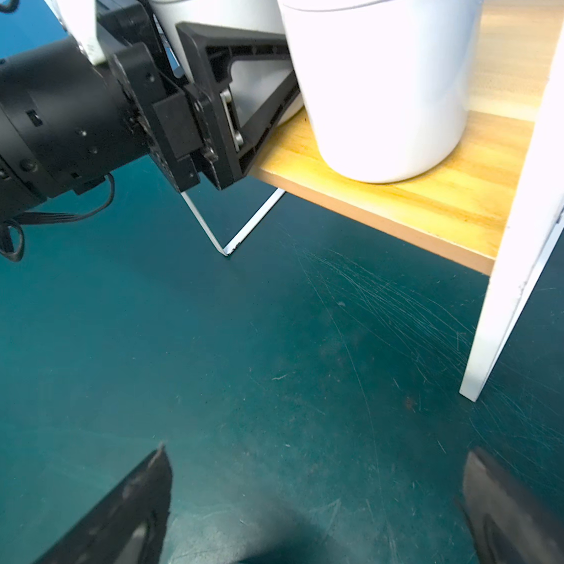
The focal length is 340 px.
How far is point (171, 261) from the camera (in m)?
0.42
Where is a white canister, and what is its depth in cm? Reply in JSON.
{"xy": [382, 57], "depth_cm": 12.0}
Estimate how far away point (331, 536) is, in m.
0.23
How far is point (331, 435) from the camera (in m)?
0.27
